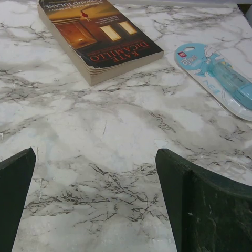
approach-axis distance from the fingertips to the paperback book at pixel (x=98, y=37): 229 mm
